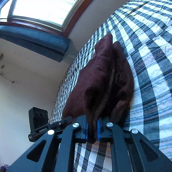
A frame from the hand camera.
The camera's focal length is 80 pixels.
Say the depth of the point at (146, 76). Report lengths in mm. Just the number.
99
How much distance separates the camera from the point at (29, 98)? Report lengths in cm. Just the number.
104.5
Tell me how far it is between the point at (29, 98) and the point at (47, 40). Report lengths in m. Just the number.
0.902
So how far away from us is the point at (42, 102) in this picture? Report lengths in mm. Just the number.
1139
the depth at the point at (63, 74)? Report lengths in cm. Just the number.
122.9
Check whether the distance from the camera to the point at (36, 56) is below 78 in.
yes
